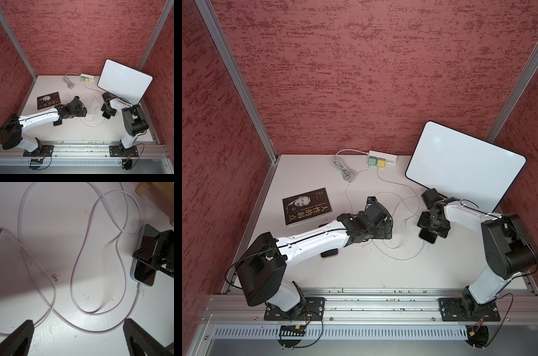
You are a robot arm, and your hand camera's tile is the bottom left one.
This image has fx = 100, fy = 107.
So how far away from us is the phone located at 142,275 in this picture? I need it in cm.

26.3 centimeters

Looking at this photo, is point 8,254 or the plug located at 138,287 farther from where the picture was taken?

the plug located at 138,287

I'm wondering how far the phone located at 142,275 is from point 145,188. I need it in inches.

8.6 inches

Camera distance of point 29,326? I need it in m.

0.083 meters

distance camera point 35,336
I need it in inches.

6.6 inches

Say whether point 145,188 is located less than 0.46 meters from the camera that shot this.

yes

